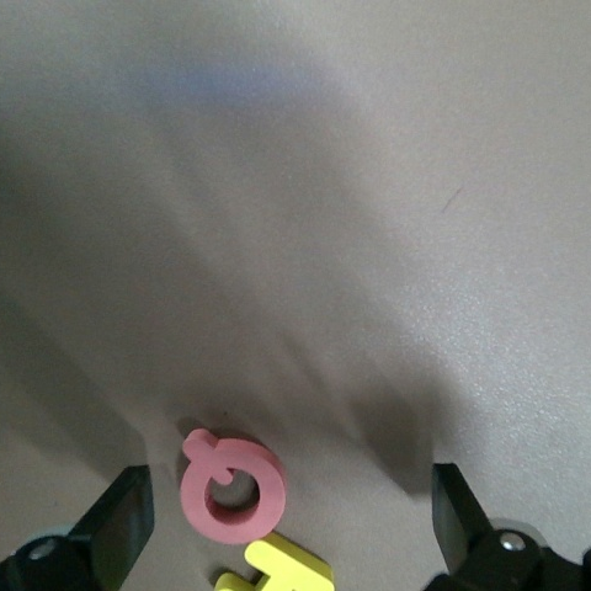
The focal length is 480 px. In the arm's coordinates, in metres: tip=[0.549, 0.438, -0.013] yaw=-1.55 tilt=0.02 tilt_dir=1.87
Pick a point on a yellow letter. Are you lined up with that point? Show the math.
Yellow letter: pixel (278, 569)
Going straight down, the gripper lands at: (292, 470)
Offset right in the image: about -0.004 m
Offset up in the image: about -0.025 m
Image right, in the arm's axes = (cos(yaw), sin(yaw)) = (cos(-1.55), sin(-1.55)) = (0.021, -1.000)
Image up, in the arm's axes = (-sin(yaw), cos(yaw)) = (1.000, 0.021)
Move = offset right * image right + offset up * image up = -0.004 * (0.021, -1.000) + (-0.025) * (1.000, 0.021) = (-0.025, 0.003) m
Goal = tip + move = (0.549, 0.438) + (-0.025, 0.003) = (0.524, 0.441) m
Distance to move = sqrt((-0.025)^2 + 0.003^2) = 0.025 m
Lined up (within 0.02 m)? 0.025 >= 0.02, so no
